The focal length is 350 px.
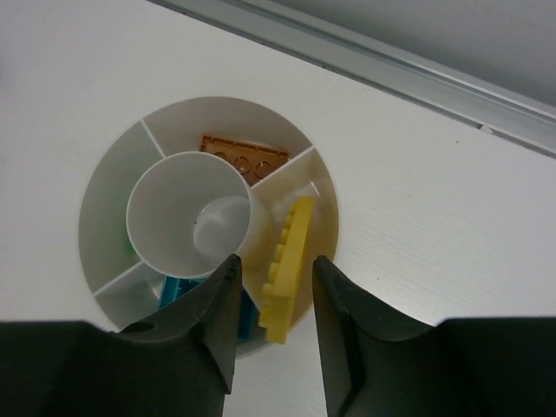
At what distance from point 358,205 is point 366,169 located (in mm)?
31

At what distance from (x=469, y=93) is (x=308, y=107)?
0.14m

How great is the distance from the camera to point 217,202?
10.01 inches

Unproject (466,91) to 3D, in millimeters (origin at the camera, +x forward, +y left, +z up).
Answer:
(302, -168, 104)

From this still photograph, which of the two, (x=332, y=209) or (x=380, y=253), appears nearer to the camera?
(x=332, y=209)

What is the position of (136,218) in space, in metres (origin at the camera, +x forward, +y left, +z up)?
(0.171, 0.070, -0.005)

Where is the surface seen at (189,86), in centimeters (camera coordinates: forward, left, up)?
(30.7, 7.9, 10.9)

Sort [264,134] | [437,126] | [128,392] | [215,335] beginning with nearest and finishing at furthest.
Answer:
[128,392], [215,335], [264,134], [437,126]

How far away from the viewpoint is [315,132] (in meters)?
0.29

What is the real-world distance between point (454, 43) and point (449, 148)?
0.10 m

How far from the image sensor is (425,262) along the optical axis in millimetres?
261

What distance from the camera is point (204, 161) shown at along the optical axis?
177 millimetres

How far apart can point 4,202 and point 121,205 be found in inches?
6.57

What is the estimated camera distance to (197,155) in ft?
0.56

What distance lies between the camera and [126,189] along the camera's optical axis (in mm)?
217

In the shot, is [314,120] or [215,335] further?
[314,120]

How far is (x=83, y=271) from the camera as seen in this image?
0.19 m

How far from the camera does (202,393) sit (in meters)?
0.07

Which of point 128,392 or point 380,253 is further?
point 380,253

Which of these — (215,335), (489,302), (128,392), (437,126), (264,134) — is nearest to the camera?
(128,392)

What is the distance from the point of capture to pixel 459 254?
26.0 centimetres

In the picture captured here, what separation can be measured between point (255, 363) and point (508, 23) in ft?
1.07

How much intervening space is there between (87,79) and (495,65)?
1.212 feet
